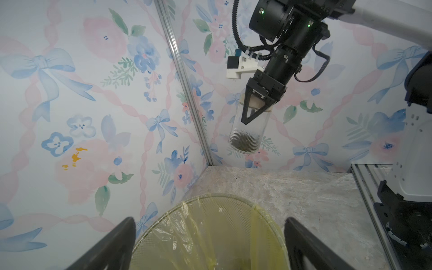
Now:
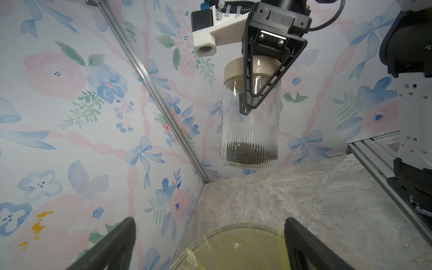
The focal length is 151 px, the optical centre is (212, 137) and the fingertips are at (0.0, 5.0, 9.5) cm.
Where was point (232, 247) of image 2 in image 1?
[217, 210]
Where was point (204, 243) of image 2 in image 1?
[196, 201]
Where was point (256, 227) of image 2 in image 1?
[238, 199]
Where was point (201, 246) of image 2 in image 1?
[194, 202]
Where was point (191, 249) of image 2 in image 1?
[185, 202]
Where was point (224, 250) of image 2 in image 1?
[210, 210]
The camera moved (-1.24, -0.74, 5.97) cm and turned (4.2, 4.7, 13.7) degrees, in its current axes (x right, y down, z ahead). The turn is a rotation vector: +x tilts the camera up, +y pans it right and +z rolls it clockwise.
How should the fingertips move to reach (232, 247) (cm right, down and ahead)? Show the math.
In image 1: (217, 210)
Lens distortion: small
Corrected for the turn = (217, 210) rotated by (-4.2, -4.7, -13.7) degrees = (224, 222)
Shift in y = 222 − 247 = -25 px
Pixels from centre = 222 − 137 = 85 px
Depth = (focal length × move down − pixels from centre × move ahead) ÷ shift = (151 × (-0.74) − 85 × 5.97) ÷ (-25) = (-111.74 − 507.45) ÷ (-25) = -619.19 ÷ (-25) = 24.8 cm
Right of the camera ≈ 3.2 cm
Down from the camera ≈ 16.9 cm
Offset = (right, down, depth) − fingertips = (3.2, 16.9, 24.8) − (0.0, 5.0, 9.5) = (3.2, 11.9, 15.3) cm
Would closing now pinch that exact spot? no
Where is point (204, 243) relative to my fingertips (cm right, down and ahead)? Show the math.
In image 1: (196, 201)
Lens distortion: small
Corrected for the turn = (196, 201) rotated by (-4.2, -4.7, -13.7) degrees = (200, 219)
Shift in y = 219 − 243 = -24 px
Pixels from centre = 219 − 137 = 82 px
Depth = (focal length × move down − pixels from centre × move ahead) ÷ shift = (151 × (-0.74) − 82 × 5.97) ÷ (-24) = (-111.74 − 489.54) ÷ (-24) = -601.28 ÷ (-24) = 25.1 cm
Right of the camera ≈ -1.4 cm
Down from the camera ≈ 16.5 cm
Offset = (right, down, depth) − fingertips = (-1.4, 16.5, 25.1) − (0.0, 5.0, 9.5) = (-1.4, 11.5, 15.6) cm
Would closing now pinch that exact spot? no
